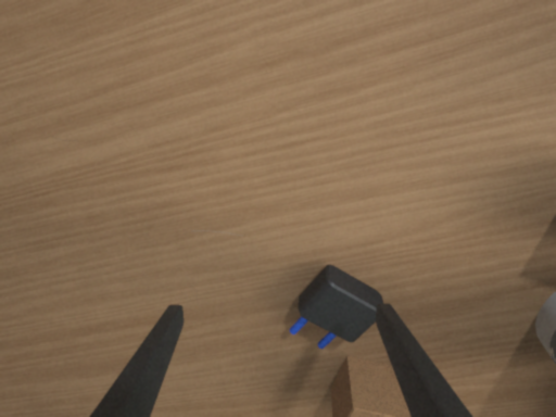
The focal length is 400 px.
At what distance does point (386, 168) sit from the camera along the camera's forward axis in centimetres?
18.3

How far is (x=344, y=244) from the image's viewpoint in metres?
0.205

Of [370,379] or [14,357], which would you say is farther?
[14,357]

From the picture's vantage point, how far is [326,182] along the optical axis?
7.41 inches

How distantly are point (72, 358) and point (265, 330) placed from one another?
130mm

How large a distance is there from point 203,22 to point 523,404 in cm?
28.8

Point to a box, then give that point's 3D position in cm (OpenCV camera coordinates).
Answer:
(367, 391), at (5.0, 10.2, 22.3)

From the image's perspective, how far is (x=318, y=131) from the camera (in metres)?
0.177

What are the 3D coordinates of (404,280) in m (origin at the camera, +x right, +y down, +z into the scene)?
(0.067, 0.038, 0.213)

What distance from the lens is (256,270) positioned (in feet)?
0.708

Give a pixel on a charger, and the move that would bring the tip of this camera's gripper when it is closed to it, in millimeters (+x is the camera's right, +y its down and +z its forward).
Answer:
[338,305], offset (29, 5, 35)

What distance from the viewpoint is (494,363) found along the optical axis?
0.785 ft

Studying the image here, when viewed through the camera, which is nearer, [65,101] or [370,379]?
[65,101]

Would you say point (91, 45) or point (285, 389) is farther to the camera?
point (285, 389)

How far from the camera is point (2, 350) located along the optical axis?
0.259m

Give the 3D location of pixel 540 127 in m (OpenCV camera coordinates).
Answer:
(0.111, -0.034, 0.170)

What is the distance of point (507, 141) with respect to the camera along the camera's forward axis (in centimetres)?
17.4

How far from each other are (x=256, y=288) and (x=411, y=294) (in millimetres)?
84

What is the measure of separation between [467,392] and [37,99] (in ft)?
0.948
